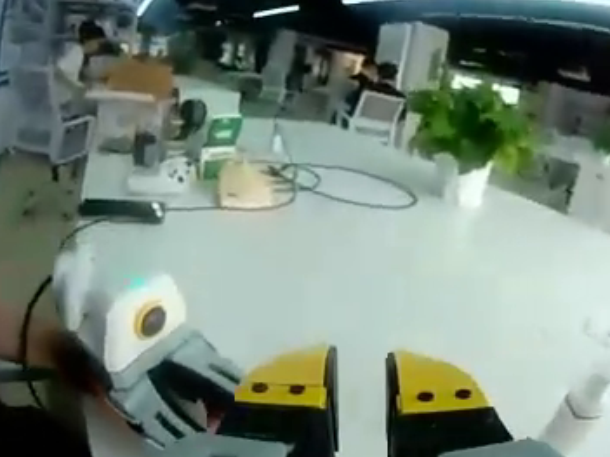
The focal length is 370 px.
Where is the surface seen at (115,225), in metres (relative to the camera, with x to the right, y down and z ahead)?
(-0.310, 0.005, 0.546)

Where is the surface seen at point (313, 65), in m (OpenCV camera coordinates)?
(0.067, -2.269, 4.813)

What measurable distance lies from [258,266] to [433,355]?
261mm

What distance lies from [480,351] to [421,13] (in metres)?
5.074

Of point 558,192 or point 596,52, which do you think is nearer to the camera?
point 558,192

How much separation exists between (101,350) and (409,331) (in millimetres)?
336

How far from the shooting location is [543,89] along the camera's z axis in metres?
3.769

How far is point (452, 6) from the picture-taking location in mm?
3842

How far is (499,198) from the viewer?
41.13 inches

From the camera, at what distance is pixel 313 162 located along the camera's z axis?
113.0cm

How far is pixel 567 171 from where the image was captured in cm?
258.2

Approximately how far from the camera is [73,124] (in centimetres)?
193.4

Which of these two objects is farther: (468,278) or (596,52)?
(596,52)

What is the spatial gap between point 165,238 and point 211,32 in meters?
5.232

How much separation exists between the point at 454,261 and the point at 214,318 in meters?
0.417

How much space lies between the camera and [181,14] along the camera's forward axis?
457.0 cm

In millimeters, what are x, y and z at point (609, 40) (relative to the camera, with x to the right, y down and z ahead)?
(3707, -2255, 2954)

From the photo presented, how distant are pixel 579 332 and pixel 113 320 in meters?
0.544

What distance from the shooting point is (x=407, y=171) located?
1200 mm

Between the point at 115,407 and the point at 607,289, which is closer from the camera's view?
the point at 115,407

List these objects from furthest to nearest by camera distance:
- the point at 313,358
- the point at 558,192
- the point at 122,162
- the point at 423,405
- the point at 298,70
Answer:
1. the point at 298,70
2. the point at 558,192
3. the point at 122,162
4. the point at 313,358
5. the point at 423,405

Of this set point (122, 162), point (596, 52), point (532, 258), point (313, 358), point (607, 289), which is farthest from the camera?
point (596, 52)

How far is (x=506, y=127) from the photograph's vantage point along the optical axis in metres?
0.718
